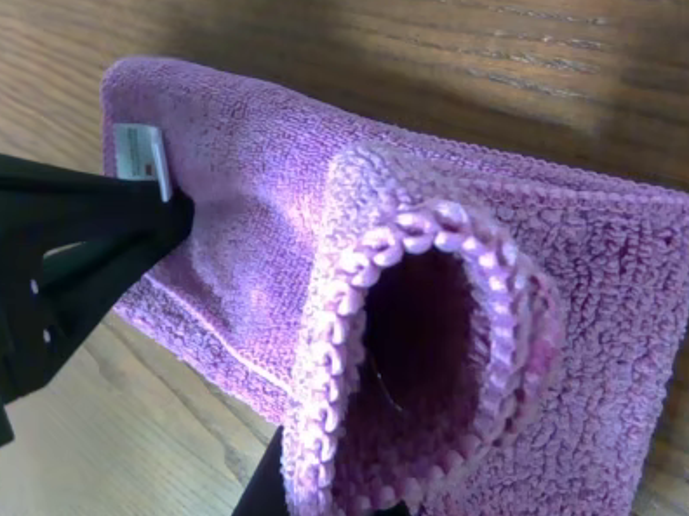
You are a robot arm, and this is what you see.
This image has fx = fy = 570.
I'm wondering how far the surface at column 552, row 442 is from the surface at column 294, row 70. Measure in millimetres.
Around 129 mm

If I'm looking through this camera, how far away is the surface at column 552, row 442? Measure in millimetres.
Around 122 mm

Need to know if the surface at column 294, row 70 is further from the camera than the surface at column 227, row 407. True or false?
False

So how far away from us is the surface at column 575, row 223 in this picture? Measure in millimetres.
Around 116 mm

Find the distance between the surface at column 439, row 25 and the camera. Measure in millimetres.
Around 153 mm

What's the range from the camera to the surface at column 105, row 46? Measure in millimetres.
Around 228 mm

